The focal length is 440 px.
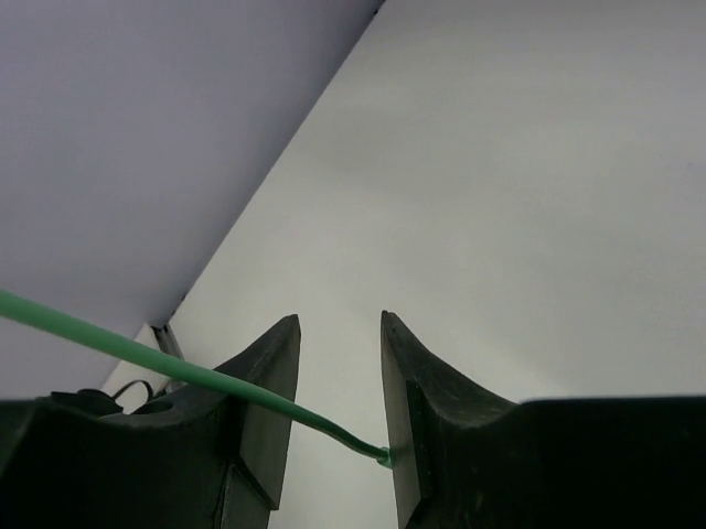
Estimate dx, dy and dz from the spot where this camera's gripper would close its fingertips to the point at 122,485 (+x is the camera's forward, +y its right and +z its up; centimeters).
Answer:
(-10.6, -1.8, -0.3)

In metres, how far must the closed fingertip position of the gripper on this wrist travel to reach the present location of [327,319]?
0.311

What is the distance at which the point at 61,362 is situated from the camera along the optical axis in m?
0.708

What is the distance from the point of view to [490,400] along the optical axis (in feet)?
0.251

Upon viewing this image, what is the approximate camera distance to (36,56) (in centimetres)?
56.1

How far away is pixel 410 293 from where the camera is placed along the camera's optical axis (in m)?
0.396

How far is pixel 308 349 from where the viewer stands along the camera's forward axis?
0.455m

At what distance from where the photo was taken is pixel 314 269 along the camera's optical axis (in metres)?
0.511

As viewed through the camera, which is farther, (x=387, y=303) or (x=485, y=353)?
(x=387, y=303)

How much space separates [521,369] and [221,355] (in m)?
0.395

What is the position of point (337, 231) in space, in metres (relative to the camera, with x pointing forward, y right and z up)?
(0.514, -0.021, 0.042)

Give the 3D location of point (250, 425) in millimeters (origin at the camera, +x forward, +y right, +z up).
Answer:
(81, -19, -29)

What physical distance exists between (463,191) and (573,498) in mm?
399

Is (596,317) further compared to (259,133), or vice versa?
(259,133)

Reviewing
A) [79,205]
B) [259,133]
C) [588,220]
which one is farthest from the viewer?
[259,133]

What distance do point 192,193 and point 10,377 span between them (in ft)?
1.330

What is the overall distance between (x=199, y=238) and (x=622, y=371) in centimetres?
66.4

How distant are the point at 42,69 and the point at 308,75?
0.386 metres

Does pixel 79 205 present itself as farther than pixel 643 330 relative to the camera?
Yes

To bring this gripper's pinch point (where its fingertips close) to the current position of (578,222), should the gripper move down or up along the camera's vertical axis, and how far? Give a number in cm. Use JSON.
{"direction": "up", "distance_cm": 5.3}

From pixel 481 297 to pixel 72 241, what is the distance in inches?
24.16

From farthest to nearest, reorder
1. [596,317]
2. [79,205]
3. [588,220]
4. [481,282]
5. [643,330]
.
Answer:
[79,205], [481,282], [588,220], [596,317], [643,330]

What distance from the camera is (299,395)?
434mm

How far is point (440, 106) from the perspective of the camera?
0.490 m

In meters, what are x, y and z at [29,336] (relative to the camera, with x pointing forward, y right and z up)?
(0.671, -0.508, -0.108)

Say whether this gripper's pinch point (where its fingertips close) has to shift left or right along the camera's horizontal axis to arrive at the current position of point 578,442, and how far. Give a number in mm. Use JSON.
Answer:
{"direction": "right", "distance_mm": 21}

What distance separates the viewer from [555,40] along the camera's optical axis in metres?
0.415
